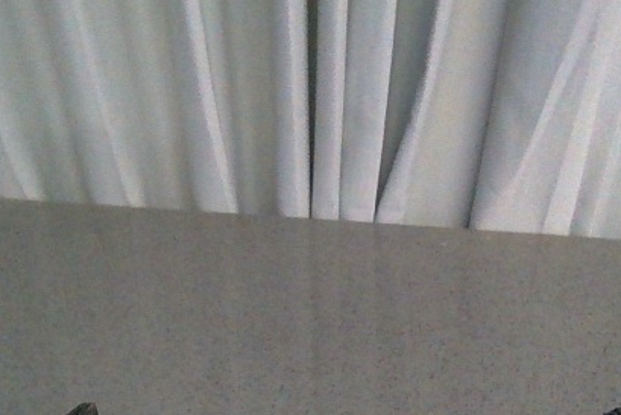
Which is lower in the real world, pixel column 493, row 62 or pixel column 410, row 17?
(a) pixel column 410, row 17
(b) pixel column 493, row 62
b
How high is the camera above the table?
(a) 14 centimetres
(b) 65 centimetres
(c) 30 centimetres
c
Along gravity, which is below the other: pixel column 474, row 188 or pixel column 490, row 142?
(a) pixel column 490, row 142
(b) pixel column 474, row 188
b
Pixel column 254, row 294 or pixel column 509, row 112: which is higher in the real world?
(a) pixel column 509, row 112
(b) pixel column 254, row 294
a
